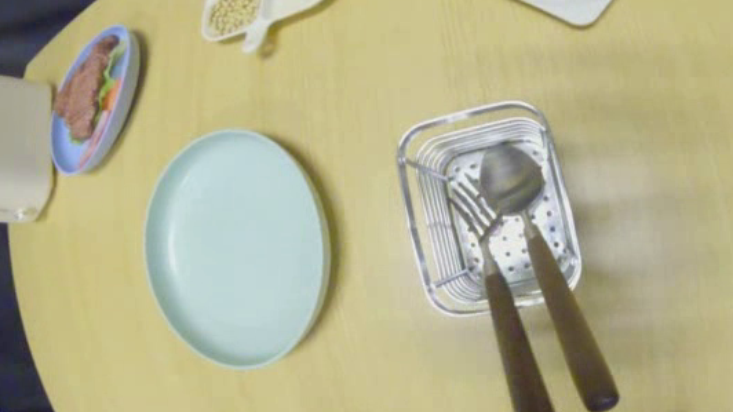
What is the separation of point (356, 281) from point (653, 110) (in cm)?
23.7

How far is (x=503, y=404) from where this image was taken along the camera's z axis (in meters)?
0.252

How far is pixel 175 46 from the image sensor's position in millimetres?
428

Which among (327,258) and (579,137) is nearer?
(579,137)

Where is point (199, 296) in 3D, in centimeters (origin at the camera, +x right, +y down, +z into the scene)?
(-15.1, 8.3, 36.0)

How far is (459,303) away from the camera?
0.270 meters

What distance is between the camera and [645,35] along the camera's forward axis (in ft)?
0.778

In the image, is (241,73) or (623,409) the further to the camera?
(241,73)

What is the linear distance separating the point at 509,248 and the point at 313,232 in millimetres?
135

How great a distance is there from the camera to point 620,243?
231 millimetres

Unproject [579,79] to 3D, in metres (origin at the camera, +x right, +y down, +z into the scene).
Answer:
(0.131, -0.098, 0.254)

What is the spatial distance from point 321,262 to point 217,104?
0.681 feet

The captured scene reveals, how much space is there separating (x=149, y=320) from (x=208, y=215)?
0.156m

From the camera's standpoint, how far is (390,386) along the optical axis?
0.286m

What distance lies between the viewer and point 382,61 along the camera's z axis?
0.316 m

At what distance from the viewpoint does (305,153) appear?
0.332 m

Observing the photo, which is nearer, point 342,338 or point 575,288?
point 575,288
